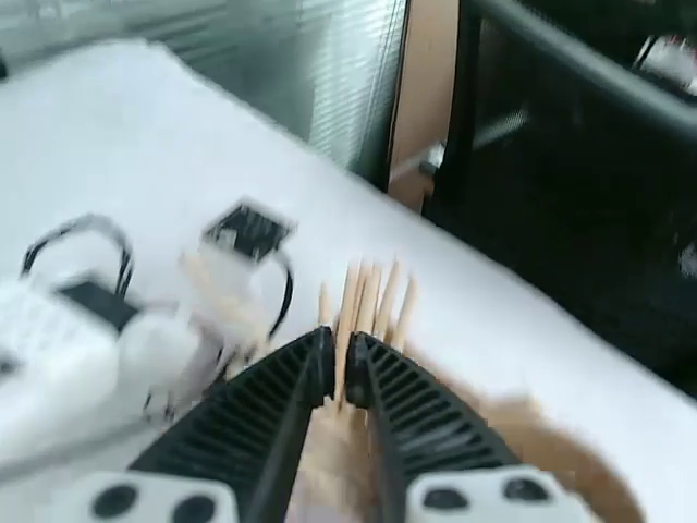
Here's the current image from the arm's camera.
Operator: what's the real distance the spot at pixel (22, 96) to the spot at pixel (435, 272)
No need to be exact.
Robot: approx. 46 cm
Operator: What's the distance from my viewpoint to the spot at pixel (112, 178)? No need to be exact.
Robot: approx. 46 cm
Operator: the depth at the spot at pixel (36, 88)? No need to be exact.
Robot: approx. 53 cm
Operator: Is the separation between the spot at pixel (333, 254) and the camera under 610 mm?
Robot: yes
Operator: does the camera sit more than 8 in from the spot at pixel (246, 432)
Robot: no
